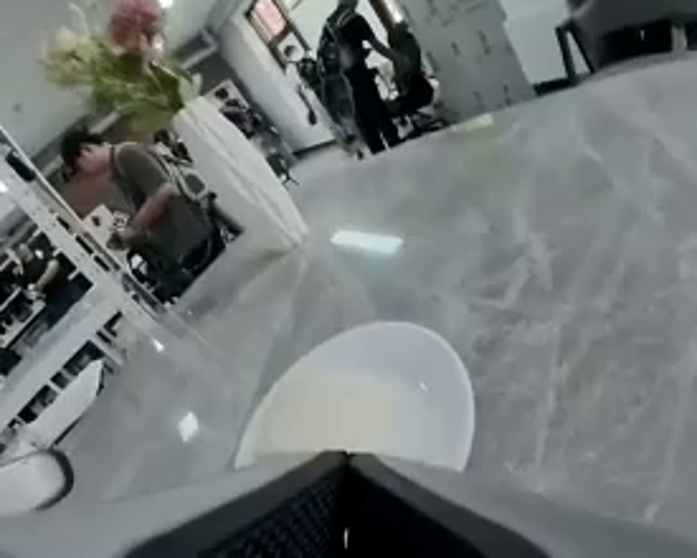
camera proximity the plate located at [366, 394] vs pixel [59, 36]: the plate located at [366, 394]
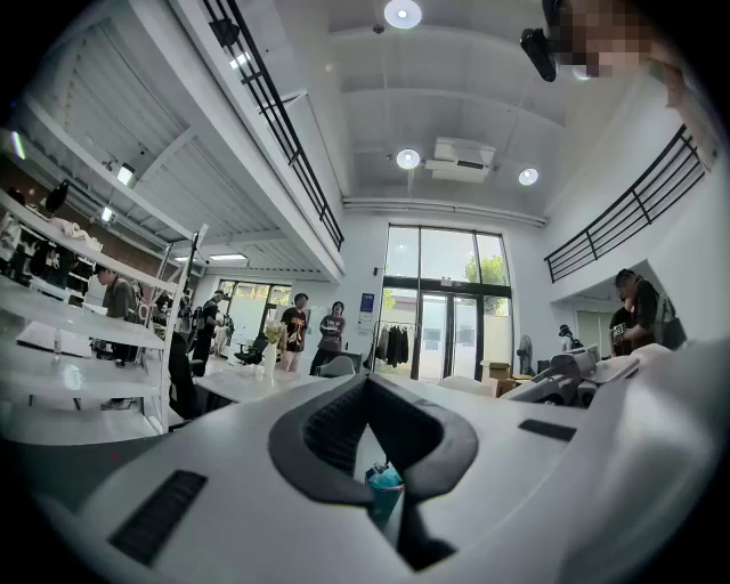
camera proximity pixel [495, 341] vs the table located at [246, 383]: the table located at [246, 383]
